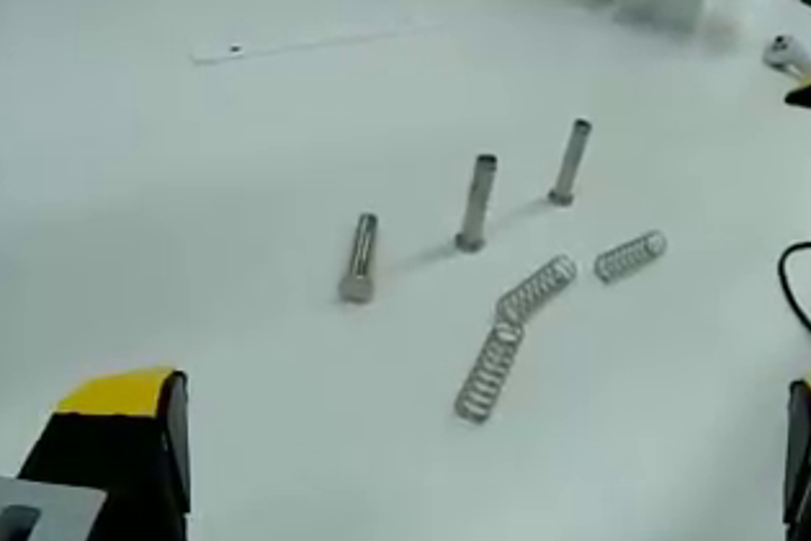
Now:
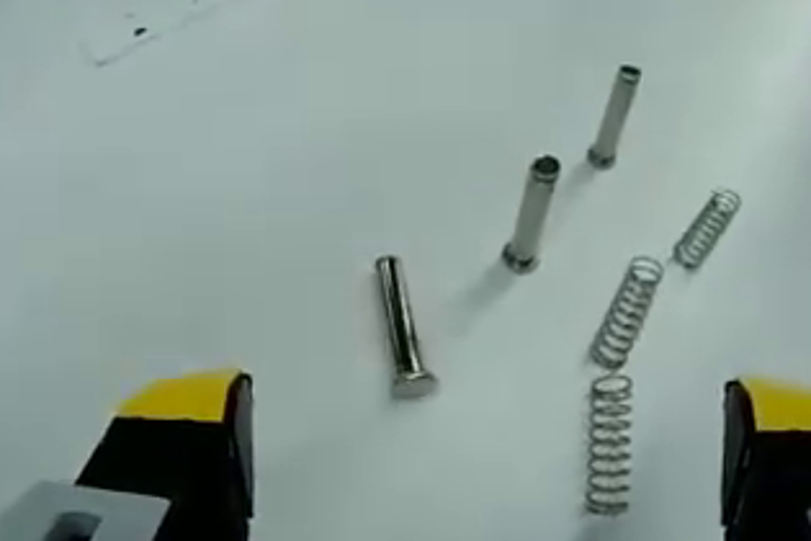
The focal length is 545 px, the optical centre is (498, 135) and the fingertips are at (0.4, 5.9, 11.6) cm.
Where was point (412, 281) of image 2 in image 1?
[381, 234]
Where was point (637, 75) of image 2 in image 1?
[588, 128]
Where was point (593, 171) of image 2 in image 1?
[551, 206]
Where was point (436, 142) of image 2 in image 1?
[434, 163]
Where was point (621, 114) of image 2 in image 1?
[576, 160]
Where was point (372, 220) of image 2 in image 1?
[367, 200]
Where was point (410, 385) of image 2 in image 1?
[355, 284]
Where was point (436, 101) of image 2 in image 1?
[446, 139]
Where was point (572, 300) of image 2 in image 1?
[499, 277]
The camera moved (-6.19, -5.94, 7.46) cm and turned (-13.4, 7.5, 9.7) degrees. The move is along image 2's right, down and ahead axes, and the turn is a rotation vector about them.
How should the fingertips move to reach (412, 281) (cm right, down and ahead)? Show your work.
Match in image 1: (381, 234)
Lens distortion: small
Without the rotation = (381, 234) rotated by (13.4, -7.5, -9.7) degrees = (315, 132)
Parallax in y = 132 - 281 = -149 px
Pixels from centre = 132 - 135 = -3 px
Depth = (focal length × move down - pixels from centre × move ahead) / parallax = (545 × (-5.94) - (-3) × 7.46) / (-149) = (-3237.3 - (-22.38)) / (-149) = -3214.92 / (-149) = 21.6 cm
Right of the camera ≈ -3.5 cm
Down from the camera ≈ 6.0 cm
From the fingertips = (right, down, depth) - fingertips = (-3.5, 6.0, 21.6) - (0.4, 5.9, 11.6) = (-3.9, 0.1, 10.0) cm
Would the fingertips close on that exact spot? no
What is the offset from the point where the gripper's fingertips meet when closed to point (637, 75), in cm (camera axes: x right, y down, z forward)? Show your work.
Match in image 1: (588, 128)
Lens distortion: small
Without the rotation = (588, 128) rotated by (13.4, -7.5, -9.7) degrees = (504, -10)
Parallax in x = 504 - 637 = -133 px
Pixels from centre = 504 - 498 = 6 px
Depth = (focal length × move right - pixels from centre × move ahead) / parallax = (545 × (-6.19) - 6 × 7.46) / (-133) = (-3373.55 - 44.76) / (-133) = -3418.31 / (-133) = 25.7 cm
Right of the camera ≈ 6.7 cm
Down from the camera ≈ -2.9 cm
From the fingertips = (right, down, depth) - fingertips = (6.7, -2.9, 25.7) - (0.4, 5.9, 11.6) = (6.3, -8.8, 14.1) cm
Would the fingertips close on that exact spot? no
